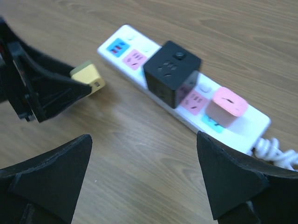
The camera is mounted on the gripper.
Input: The spot at pixel column 266, row 52 or the black cube adapter near column 172, row 70, which one's closer?
Output: The black cube adapter near column 172, row 70.
Input: Length of the straight line joining the strip near column 254, row 123 and the spot at pixel column 139, row 96?
Output: 183 millimetres.
Input: Which has the larger depth value, the spot at pixel column 285, row 33 or the spot at pixel column 135, row 183?
Output: The spot at pixel column 285, row 33.
Input: Next: the pink plug near column 226, row 105 or the spot at pixel column 213, row 201, which is closer to the camera?
Output: The spot at pixel column 213, row 201.
Input: Seen from the camera, which is farther off, the spot at pixel column 127, row 40 or the spot at pixel column 34, row 56?
Output: The spot at pixel column 127, row 40.
Input: camera to the spot at pixel column 139, row 96 distance pls
Output: 325 millimetres.
Input: Measure the spot at pixel column 34, row 56 to the pink plug near column 226, row 105, straight line.
Output: 261 millimetres.
Input: The spot at pixel column 285, row 33 from the black cube adapter near column 172, row 70, distance?
Output: 265 millimetres.
